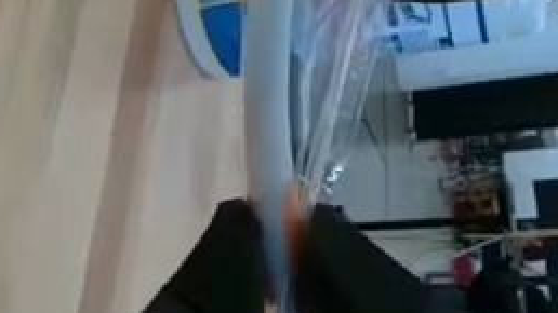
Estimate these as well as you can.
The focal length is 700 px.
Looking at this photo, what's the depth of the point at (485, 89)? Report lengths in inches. 251.7 in
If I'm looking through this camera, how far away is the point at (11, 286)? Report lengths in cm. 27.1 cm
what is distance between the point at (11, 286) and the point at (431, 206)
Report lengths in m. 5.837 m
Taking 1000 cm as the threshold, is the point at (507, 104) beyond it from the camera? no
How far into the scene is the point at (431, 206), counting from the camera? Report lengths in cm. 594.2 cm
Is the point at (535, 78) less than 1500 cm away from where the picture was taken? yes
